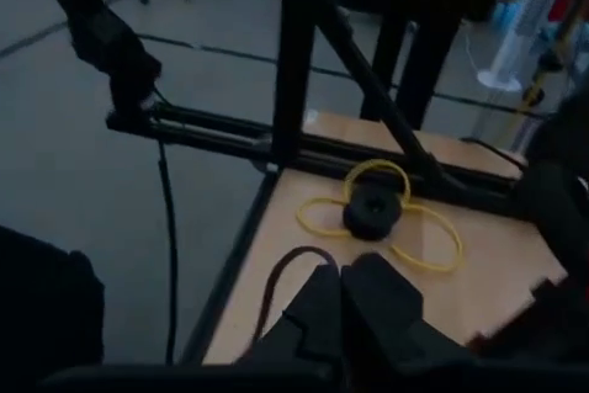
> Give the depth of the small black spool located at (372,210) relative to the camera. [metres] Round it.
0.50m
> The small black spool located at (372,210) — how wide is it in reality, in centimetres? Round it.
6cm
